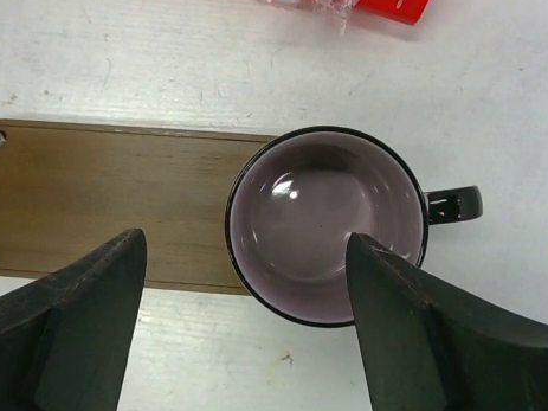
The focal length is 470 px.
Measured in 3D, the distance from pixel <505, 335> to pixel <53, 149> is 284 mm.
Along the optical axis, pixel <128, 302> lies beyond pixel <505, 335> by 57 mm.
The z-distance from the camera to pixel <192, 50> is 316 mm.
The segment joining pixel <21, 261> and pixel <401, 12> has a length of 285 mm.
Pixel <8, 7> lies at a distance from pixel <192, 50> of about 136 mm.
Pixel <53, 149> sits 288 mm from the camera.
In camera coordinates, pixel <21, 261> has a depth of 288 mm.
